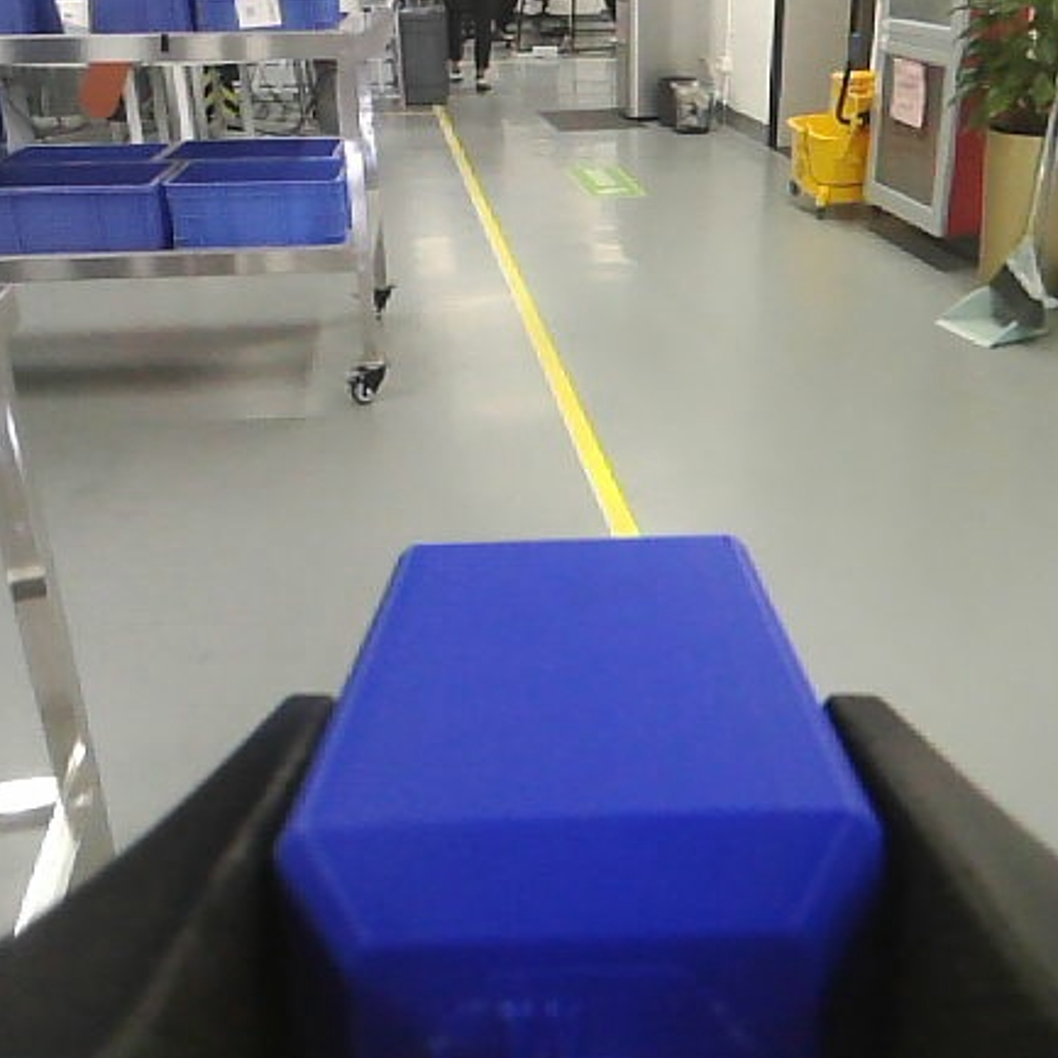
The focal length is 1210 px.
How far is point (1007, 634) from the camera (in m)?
2.022
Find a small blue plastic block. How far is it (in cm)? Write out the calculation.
Position in the image: (582, 834)
Endpoints: (289, 825), (878, 825)
Apparent span = 878 - 289 = 589 px
True span ≈ 4.3 cm
Distance from the camera = focal length × true span / apparent span = 1210 × 4.3 / 589 = 8.8 cm
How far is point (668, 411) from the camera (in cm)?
291.7
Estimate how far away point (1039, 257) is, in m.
3.574
